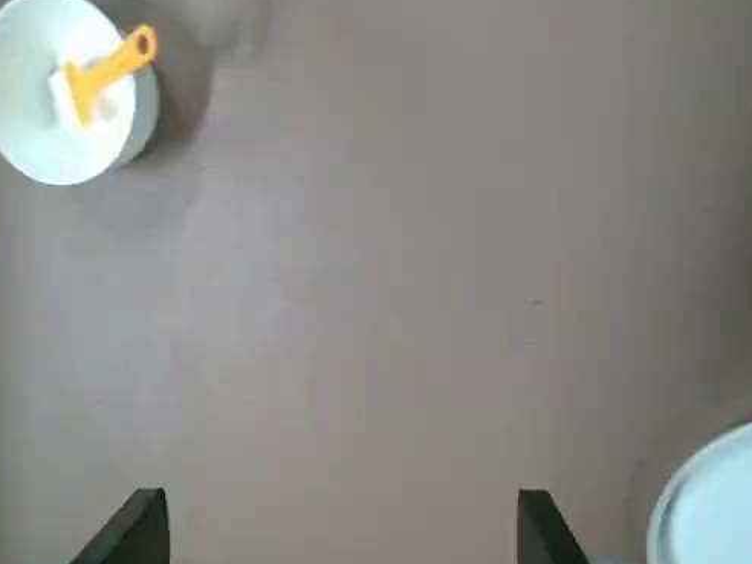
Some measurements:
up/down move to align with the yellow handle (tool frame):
Up: 0.171 m.
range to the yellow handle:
0.343 m.
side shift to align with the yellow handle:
Left: 0.133 m.
